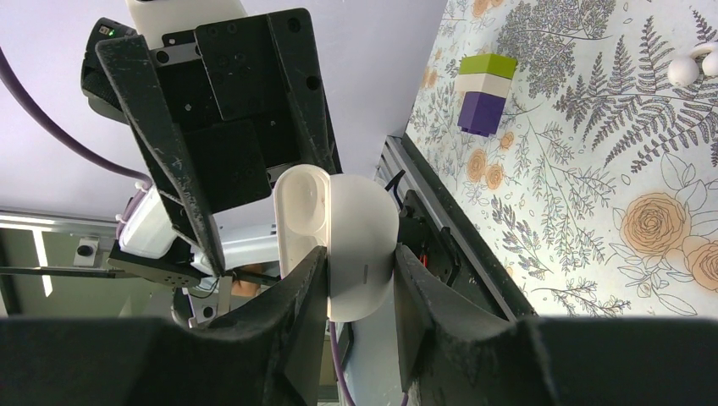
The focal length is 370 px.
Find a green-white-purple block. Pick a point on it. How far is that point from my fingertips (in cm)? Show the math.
Where the fingertips would meet: pixel (360, 252), depth ~ 14.9 cm
Green-white-purple block: pixel (482, 109), depth ~ 38.6 cm
Ahead = object depth - fingertip depth = 38.6 - 14.9 = 23.7 cm
Right of the fingertips ~ 12.7 cm
Down from the fingertips ~ -12.1 cm
Distance = sqrt(ahead**2 + right**2 + down**2) = sqrt(23.7**2 + 12.7**2 + (-12.1)**2) = 29.5 cm
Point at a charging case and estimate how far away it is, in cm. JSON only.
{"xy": [335, 209], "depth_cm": 12.3}
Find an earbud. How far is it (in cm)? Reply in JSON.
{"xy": [684, 72], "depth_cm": 20.7}
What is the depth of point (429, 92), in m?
0.587
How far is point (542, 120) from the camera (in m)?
0.330
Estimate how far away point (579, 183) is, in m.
0.282
